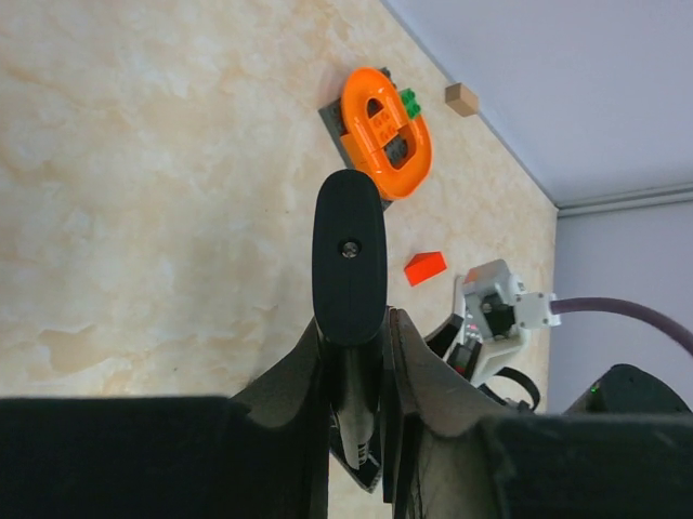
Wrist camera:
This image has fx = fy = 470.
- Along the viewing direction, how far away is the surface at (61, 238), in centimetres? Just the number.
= 29.4
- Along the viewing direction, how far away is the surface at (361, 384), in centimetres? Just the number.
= 10.5
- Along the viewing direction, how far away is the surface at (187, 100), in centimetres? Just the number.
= 36.4
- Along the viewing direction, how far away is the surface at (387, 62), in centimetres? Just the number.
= 55.7
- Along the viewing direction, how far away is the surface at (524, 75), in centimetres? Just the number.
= 65.4
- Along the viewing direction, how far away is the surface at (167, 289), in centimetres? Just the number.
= 34.1
